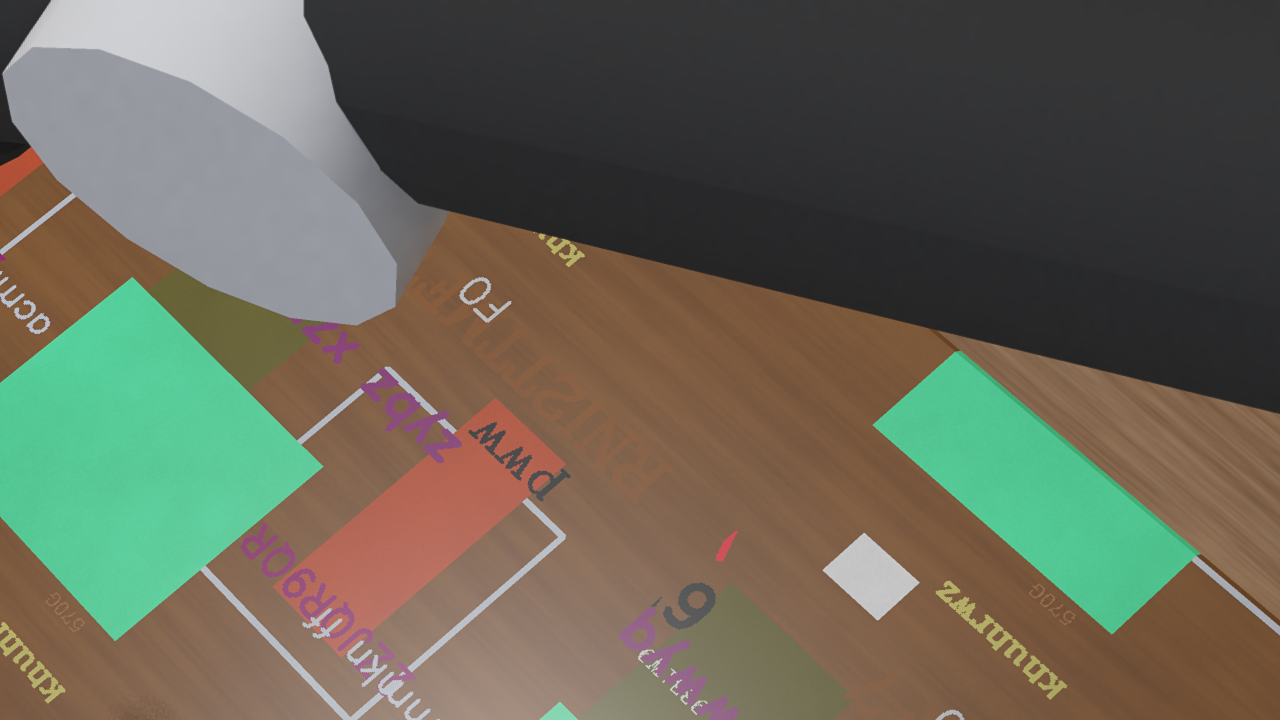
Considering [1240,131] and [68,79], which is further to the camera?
[68,79]

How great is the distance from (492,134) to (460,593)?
39.8 centimetres

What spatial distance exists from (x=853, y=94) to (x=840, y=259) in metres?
0.025

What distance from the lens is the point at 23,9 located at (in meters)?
0.525

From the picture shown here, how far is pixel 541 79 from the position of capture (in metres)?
0.455

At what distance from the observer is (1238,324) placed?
381mm

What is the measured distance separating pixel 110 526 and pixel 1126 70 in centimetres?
53.5

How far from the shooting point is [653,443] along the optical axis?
865mm

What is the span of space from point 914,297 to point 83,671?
48.0 centimetres

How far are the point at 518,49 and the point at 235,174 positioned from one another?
68 millimetres

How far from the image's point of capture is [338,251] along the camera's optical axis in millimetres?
510

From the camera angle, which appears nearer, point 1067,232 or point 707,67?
point 1067,232

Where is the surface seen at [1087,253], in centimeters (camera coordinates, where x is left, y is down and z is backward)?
(-5.6, -1.3, -39.2)

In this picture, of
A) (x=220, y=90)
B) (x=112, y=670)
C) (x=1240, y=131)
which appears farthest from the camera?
(x=112, y=670)

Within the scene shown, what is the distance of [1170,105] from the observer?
383mm

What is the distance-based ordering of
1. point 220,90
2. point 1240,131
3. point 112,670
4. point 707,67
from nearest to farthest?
point 1240,131 → point 707,67 → point 220,90 → point 112,670

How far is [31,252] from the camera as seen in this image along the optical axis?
0.923 metres

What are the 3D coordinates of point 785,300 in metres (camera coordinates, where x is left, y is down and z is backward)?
(-0.041, -0.017, -0.883)

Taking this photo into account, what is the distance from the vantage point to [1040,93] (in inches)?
15.58

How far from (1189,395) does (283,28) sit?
120.2cm

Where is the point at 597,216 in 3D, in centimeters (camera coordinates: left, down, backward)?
(0.6, -2.1, -46.1)

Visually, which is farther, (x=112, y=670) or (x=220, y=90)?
(x=112, y=670)

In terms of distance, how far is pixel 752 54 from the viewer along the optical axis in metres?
0.428
